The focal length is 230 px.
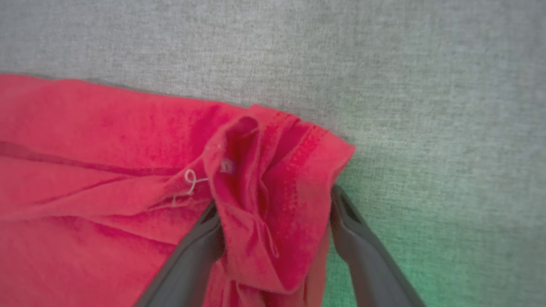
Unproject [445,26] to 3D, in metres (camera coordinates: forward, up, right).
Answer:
(0.086, 0.050, 0.068)

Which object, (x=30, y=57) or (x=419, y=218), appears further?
(x=30, y=57)

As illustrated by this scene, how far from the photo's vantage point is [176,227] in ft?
0.329

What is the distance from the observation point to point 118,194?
101 mm

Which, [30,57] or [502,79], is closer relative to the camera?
[502,79]

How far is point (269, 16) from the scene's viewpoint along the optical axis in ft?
0.321

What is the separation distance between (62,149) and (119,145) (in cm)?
3.7

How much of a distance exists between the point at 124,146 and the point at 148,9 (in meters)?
0.069

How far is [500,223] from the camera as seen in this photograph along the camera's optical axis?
8.0 centimetres

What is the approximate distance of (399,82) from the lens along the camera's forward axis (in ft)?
0.288

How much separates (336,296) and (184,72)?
0.383 ft

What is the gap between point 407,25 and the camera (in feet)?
0.290

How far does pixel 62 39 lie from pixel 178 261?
13.9 cm

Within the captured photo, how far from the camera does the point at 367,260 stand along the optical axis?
0.066m

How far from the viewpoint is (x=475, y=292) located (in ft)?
0.265

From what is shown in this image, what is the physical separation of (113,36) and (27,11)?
7.4 cm

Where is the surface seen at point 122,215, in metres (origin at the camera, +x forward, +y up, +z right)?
(0.105, -0.029, -0.070)

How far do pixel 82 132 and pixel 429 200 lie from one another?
158 millimetres

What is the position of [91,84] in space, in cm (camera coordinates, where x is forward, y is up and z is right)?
(11.1, 3.4, -9.0)

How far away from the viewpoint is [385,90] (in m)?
0.088
